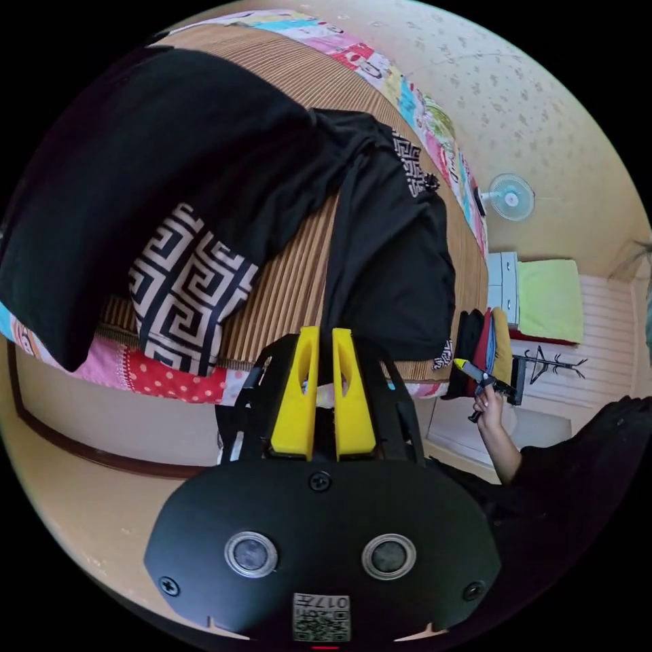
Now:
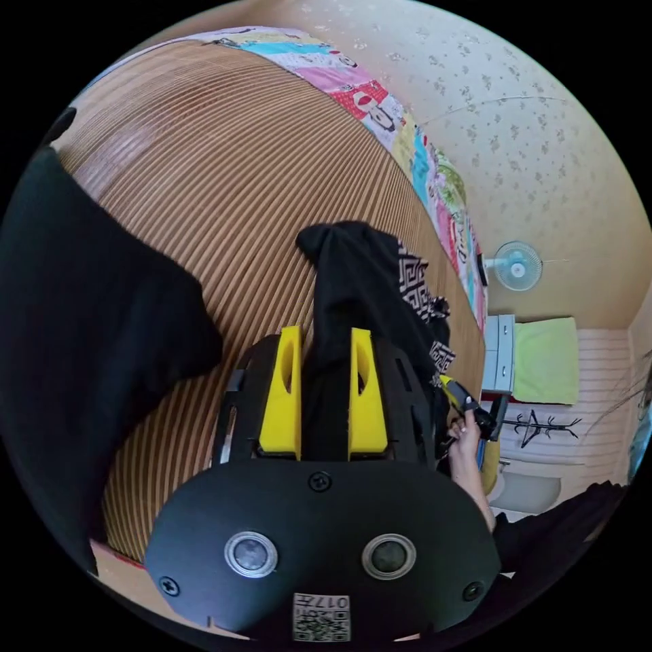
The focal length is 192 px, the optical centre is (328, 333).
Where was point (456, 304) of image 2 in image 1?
[450, 208]
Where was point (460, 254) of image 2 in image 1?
[452, 175]
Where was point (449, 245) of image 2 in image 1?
[440, 165]
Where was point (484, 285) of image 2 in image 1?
[482, 214]
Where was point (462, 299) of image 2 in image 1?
[456, 208]
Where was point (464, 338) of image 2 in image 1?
[462, 241]
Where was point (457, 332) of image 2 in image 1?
[454, 230]
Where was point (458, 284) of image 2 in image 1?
[450, 195]
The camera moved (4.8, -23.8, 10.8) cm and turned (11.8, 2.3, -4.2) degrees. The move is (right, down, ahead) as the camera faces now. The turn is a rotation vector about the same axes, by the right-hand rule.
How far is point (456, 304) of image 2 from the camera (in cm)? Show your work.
Same point in image 1: (450, 208)
Lens distortion: too large to triangulate
Estimated depth: about 58.9 cm
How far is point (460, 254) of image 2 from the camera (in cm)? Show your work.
Same point in image 1: (452, 175)
Lens distortion: too large to triangulate
Estimated depth: about 68.5 cm
